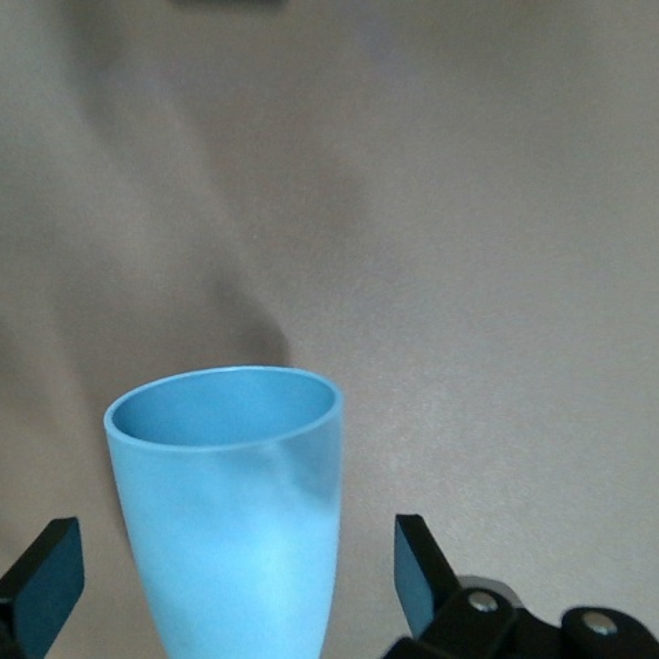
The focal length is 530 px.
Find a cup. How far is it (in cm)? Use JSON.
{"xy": [225, 453], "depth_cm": 13.6}
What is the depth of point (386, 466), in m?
0.223
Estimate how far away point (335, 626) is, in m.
0.230
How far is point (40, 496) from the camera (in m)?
0.218
